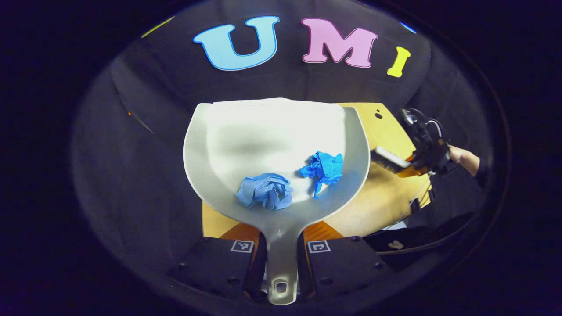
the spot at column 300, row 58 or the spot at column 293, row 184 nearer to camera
the spot at column 293, row 184
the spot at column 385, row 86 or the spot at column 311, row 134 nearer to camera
the spot at column 311, row 134
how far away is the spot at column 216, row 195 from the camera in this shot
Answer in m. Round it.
0.12m
